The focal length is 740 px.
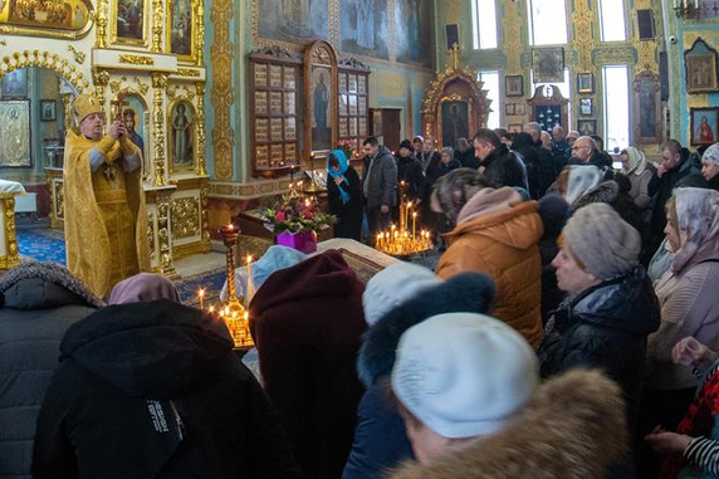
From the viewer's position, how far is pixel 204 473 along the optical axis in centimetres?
205

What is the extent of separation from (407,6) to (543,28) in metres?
4.12

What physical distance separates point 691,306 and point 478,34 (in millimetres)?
19498

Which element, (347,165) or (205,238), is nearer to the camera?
(347,165)

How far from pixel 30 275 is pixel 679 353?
2405 millimetres

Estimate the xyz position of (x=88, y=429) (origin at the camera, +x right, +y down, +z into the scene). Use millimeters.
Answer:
(-726, 513, 2078)

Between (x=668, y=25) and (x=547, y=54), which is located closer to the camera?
(x=668, y=25)

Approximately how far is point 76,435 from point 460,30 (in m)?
20.5

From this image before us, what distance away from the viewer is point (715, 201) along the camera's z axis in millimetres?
3076

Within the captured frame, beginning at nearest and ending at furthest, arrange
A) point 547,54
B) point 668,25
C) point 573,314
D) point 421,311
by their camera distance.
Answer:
point 421,311, point 573,314, point 668,25, point 547,54

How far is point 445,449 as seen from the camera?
1287 millimetres

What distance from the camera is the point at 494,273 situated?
10.2 ft

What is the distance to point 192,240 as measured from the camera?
12513 mm

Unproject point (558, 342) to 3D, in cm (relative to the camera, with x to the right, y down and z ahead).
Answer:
(72, 37, 263)

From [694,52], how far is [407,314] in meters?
11.2

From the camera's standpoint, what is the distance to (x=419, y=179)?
447 inches

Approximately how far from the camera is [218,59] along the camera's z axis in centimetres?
1315

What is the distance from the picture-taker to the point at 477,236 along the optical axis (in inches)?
124

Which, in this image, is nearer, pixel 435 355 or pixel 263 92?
pixel 435 355

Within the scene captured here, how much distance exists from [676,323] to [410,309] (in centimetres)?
157

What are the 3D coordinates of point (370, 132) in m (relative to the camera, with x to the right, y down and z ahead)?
(0.28, -2.57, 17.87)

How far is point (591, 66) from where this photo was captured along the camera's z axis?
66.0 ft

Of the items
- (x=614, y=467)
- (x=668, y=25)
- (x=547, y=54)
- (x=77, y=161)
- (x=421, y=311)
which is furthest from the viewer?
(x=547, y=54)
